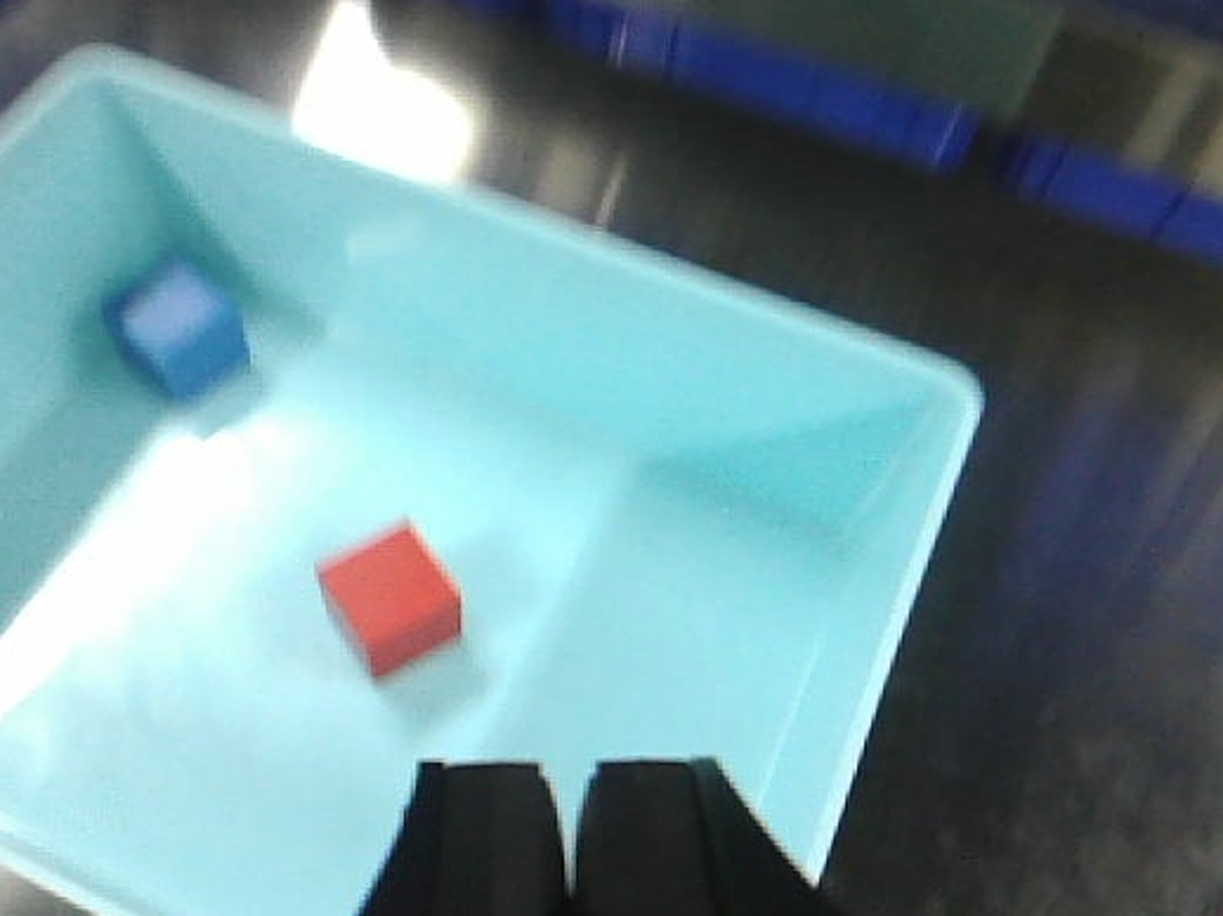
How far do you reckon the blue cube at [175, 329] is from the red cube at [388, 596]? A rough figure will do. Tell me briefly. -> About 5 inches apart.
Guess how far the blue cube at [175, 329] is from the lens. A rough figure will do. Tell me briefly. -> Depth: 17 inches.
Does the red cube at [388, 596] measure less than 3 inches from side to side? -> Yes
